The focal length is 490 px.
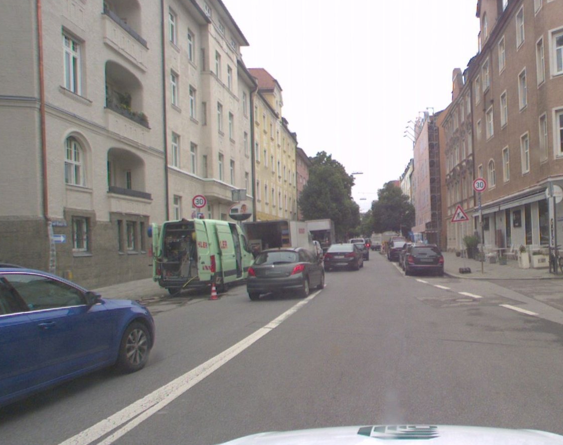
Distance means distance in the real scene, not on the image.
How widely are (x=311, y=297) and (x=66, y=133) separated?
11748 mm

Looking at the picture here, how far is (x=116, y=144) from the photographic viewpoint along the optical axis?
23.9 meters

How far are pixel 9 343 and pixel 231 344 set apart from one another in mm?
3449

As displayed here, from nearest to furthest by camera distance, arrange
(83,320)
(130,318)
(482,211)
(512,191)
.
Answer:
(83,320), (130,318), (512,191), (482,211)

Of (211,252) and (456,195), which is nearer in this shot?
(211,252)

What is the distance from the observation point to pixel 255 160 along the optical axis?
48724 millimetres

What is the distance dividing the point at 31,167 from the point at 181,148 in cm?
1299

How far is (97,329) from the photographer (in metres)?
5.95

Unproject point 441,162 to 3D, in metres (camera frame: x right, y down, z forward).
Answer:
(18.87, -6.94, 54.71)

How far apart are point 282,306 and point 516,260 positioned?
1754 centimetres

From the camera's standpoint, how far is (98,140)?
2257 cm

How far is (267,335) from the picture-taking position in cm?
847

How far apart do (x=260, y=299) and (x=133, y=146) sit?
44.2 feet

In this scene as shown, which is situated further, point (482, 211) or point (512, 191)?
point (482, 211)

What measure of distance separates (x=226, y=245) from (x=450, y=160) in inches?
1431

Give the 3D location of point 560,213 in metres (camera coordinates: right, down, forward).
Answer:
(12.23, -0.44, 19.30)

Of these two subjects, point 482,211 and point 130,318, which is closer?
point 130,318

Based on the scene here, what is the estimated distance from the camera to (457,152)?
43.5 meters

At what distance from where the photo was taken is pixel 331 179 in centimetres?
6827

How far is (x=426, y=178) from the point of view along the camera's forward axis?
57646mm

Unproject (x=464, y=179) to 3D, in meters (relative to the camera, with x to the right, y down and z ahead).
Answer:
(16.34, -3.81, 40.99)

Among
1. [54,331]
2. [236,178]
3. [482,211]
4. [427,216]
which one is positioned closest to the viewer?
[54,331]

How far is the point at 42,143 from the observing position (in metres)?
18.9
